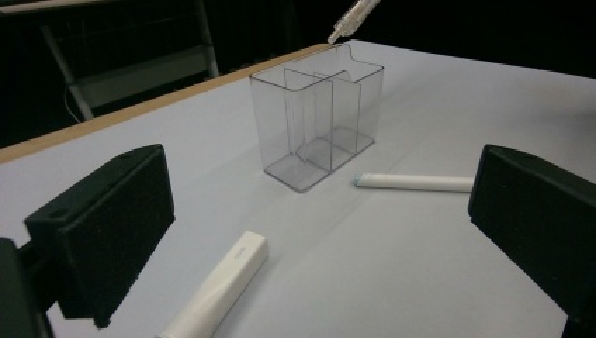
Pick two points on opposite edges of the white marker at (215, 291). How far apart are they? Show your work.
Physical span ≈ 2.2 cm
Endpoints: (204, 282), (231, 305)
Span in the image = √((231 - 204)² + (305 - 282)²) = 35 px
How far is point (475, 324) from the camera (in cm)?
18.2
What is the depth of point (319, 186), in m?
0.30
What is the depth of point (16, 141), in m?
1.45
